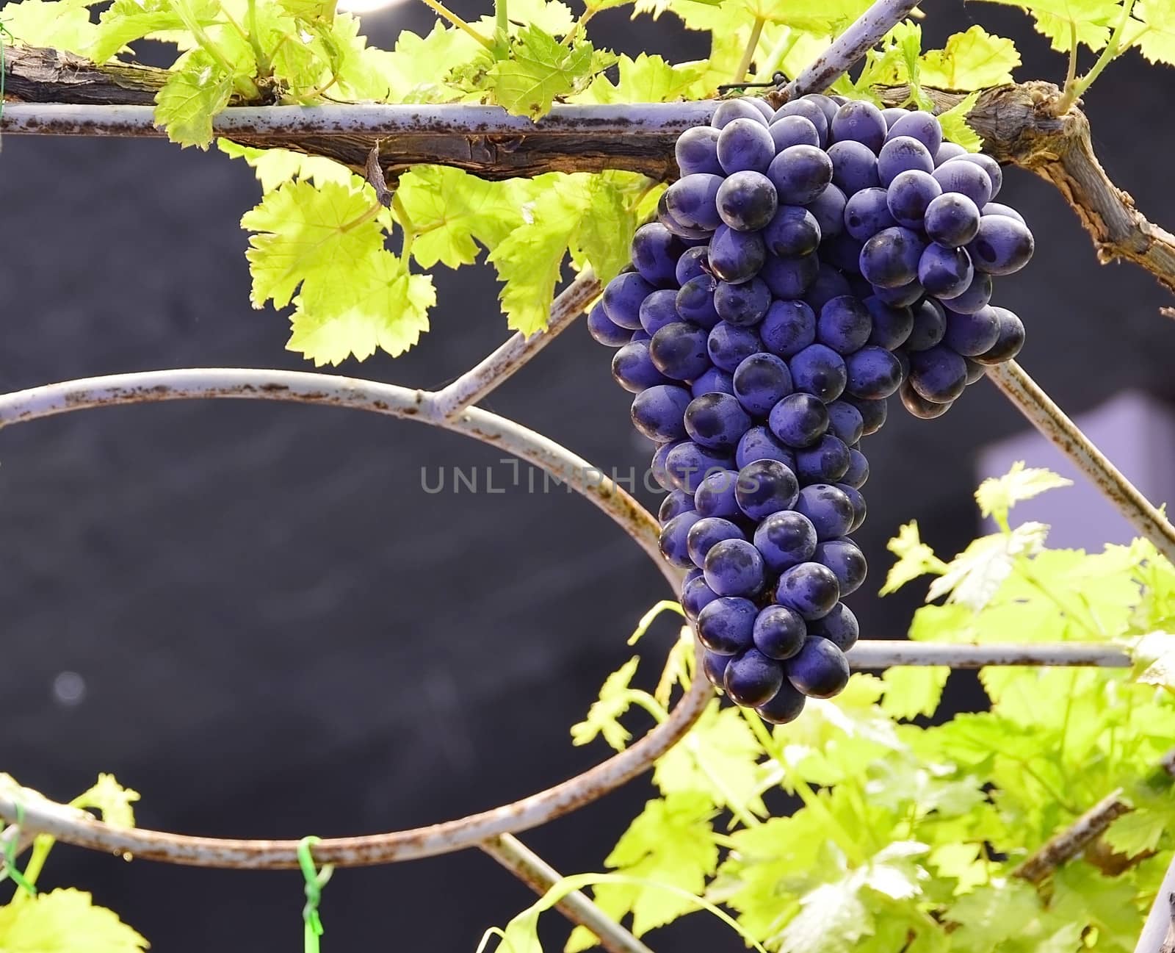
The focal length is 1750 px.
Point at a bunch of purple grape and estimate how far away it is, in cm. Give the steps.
Pixel: (799, 358)
Edge pixels: (728, 692), (855, 105)
Span in the image = √((855 − 728)² + (692 − 105)²) = 601 px
True span ≈ 20.3 cm
Depth = focal length × true span / span in the image = 1750 × 20.3 / 601 = 59.1 cm
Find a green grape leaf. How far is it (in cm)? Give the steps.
Pixel: (361, 309)
Edge pixels: (291, 333), (432, 287)
Span in the image = √((432 − 291)² + (333 − 287)²) = 148 px
True span ≈ 6.5 cm
Depth = focal length × true span / span in the image = 1750 × 6.5 / 148 = 76.9 cm
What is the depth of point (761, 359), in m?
0.589
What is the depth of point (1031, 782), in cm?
95.9
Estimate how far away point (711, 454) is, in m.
0.599
